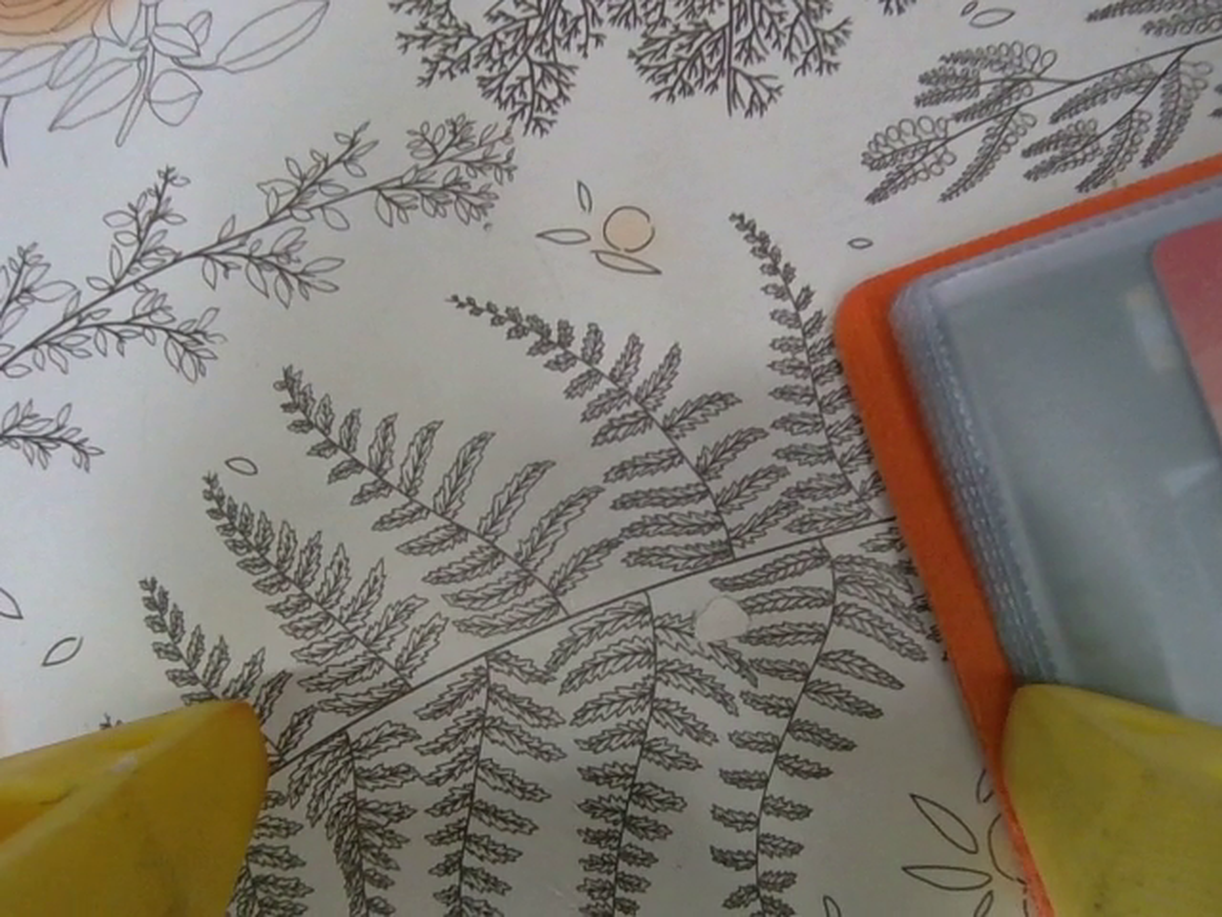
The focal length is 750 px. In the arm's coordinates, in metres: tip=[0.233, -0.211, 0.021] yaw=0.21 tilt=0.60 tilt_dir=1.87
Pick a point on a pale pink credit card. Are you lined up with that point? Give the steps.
Pale pink credit card: pixel (1186, 256)
Spot straight below the gripper: (635, 718)
Gap right in the image ≈ 0.072 m
Gap up in the image ≈ 0.058 m
Image right, in the arm's axes = (cos(yaw), sin(yaw)) = (cos(0.21), sin(0.21)) = (0.978, 0.208)
Image up, in the arm's axes = (-sin(yaw), cos(yaw)) = (-0.208, 0.978)
Move = gap right × image right + gap up × image up = 0.072 × (0.978, 0.208) + 0.058 × (-0.208, 0.978) = (0.058, 0.072) m
New position = tip + move = (0.233, -0.211) + (0.058, 0.072) = (0.291, -0.139) m
Length of the move = √(0.058² + 0.072²) = 0.092 m
Lined up (within 0.02 m)? 0.092 ≥ 0.02, so no
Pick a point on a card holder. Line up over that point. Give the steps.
Card holder: pixel (1045, 358)
Spot straight below the gripper: (635, 718)
Gap right in the image ≈ 0.054 m
Gap up in the image ≈ 0.047 m
Image right, in the arm's axes = (cos(yaw), sin(yaw)) = (cos(0.21), sin(0.21)) = (0.978, 0.208)
Image up, in the arm's axes = (-sin(yaw), cos(yaw)) = (-0.208, 0.978)
Move = gap right × image right + gap up × image up = 0.054 × (0.978, 0.208) + 0.047 × (-0.208, 0.978) = (0.043, 0.057) m
New position = tip + move = (0.233, -0.211) + (0.043, 0.057) = (0.276, -0.154) m
Length of the move = √(0.043² + 0.057²) = 0.071 m
Lined up before the move (within 0.02 m)? 0.071 ≥ 0.02, so no
